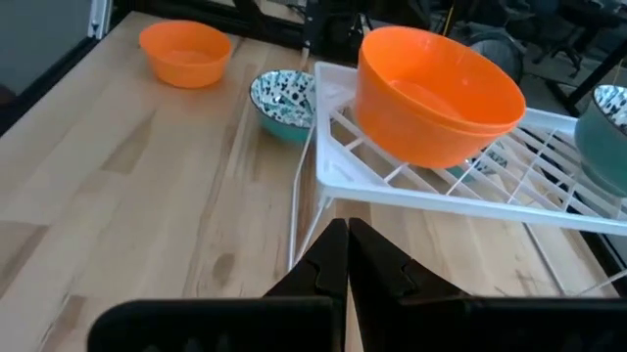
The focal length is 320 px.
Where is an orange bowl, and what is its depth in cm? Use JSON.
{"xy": [186, 47], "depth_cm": 49.4}
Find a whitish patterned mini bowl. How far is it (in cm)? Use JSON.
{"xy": [284, 87], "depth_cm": 44.5}
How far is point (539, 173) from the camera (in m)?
0.26
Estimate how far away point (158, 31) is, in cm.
46.0
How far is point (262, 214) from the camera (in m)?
0.34
